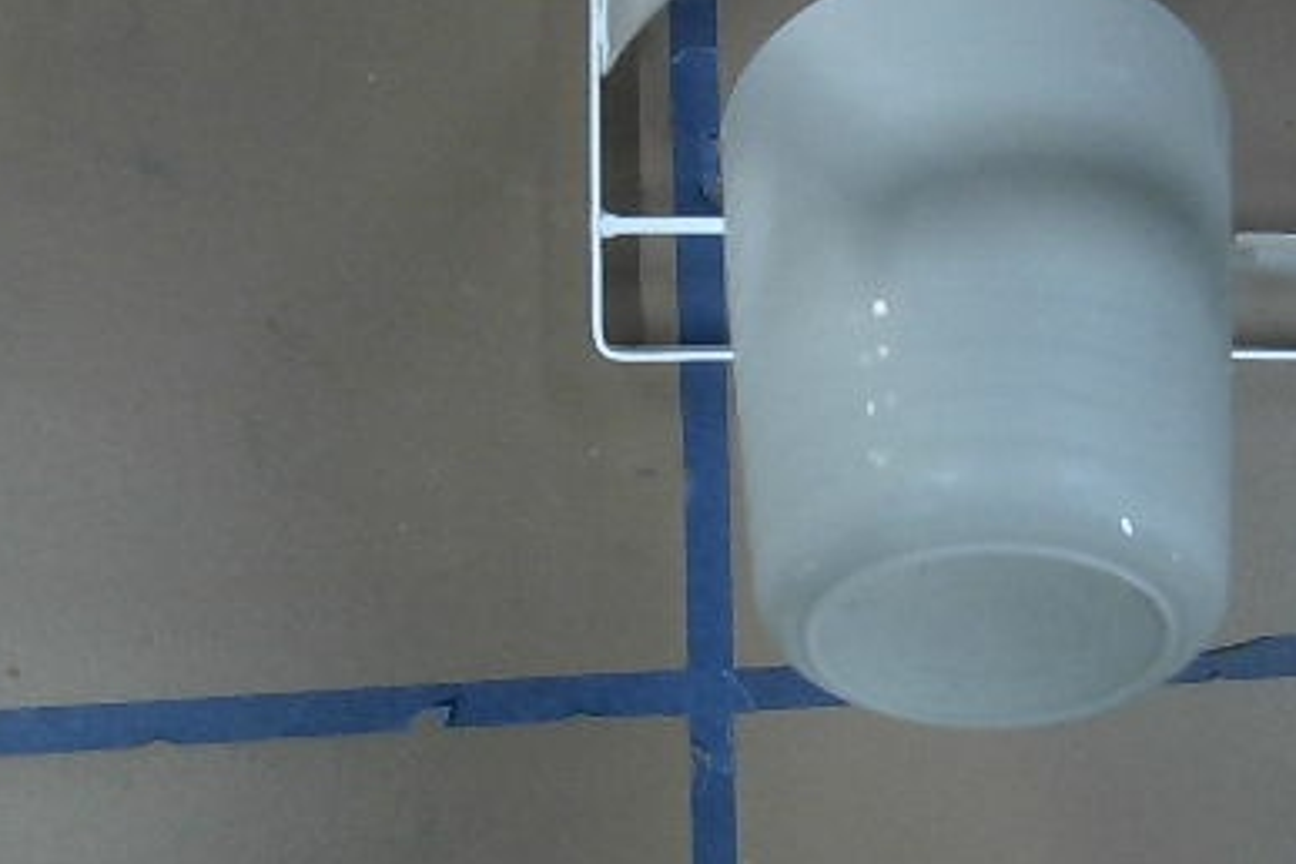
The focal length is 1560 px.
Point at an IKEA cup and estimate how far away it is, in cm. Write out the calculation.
Location: (976, 149)
Edge pixels: (735, 344), (1227, 344)
Size in pixels = 1227 - 735 = 492 px
Actual size ~ 6.3 cm
Depth = focal length * actual size / size in pixels = 1560 * 6.3 / 492 = 20.0 cm
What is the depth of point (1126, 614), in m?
0.181
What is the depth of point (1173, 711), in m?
0.356
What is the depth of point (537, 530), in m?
0.329
